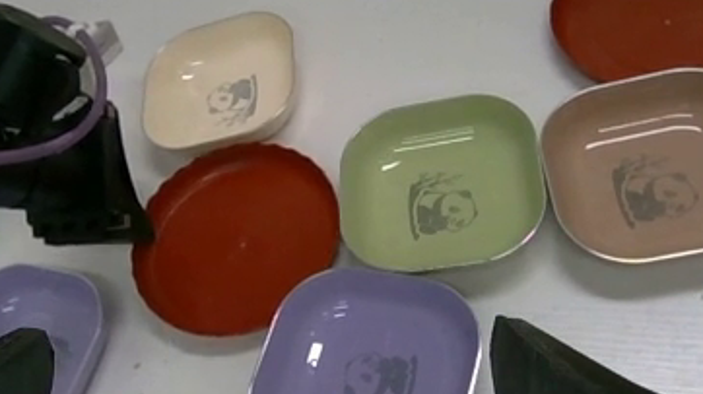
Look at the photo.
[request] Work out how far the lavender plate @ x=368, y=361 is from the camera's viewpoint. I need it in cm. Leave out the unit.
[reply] 52.8
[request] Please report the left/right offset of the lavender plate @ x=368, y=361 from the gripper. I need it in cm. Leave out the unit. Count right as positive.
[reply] 5.5
